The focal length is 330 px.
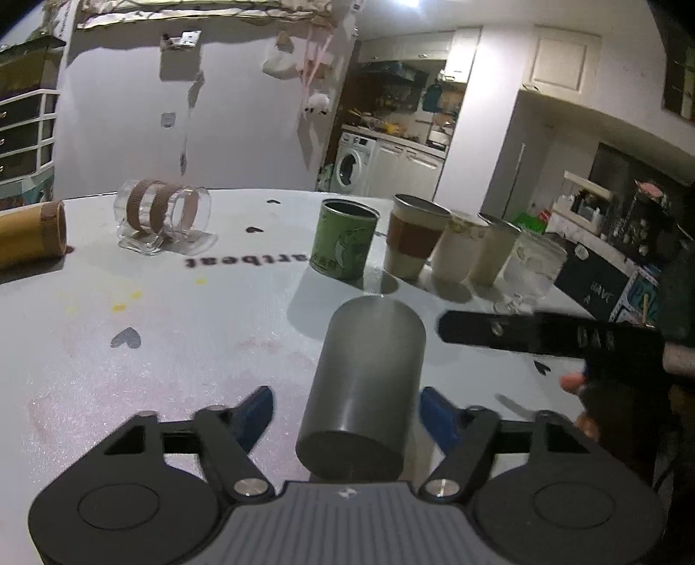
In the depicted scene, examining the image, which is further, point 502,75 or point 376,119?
point 376,119

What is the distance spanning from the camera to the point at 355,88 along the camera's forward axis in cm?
285.5

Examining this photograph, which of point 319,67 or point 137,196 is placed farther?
point 319,67

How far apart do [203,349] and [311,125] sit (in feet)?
3.942

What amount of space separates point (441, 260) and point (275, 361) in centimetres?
30.0

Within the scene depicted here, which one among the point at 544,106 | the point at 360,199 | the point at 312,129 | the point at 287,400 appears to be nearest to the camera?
the point at 287,400

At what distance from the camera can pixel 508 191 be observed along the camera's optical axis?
69.25 inches

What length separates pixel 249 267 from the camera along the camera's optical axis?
1.206 ft

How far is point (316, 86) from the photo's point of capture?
103.2cm

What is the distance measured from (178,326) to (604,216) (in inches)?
72.50

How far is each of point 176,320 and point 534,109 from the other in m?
2.178

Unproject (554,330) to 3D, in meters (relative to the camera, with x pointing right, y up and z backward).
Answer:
(0.103, -0.006, -0.136)

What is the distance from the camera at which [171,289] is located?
0.971 feet

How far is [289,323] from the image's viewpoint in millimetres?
297

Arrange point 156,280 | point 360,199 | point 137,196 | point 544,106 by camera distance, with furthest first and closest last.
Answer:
point 544,106, point 360,199, point 137,196, point 156,280

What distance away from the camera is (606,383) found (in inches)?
5.69

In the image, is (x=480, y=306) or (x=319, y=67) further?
(x=319, y=67)

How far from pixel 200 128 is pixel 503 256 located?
3.618 feet

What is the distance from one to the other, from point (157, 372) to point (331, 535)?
0.697 feet

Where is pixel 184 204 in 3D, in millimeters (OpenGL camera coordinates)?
(-204, 143, -356)

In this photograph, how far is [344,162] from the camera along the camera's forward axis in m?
2.974

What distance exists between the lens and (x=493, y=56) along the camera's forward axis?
137.9cm

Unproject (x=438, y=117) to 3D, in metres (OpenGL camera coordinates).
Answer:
(0.818, 1.763, -2.388)
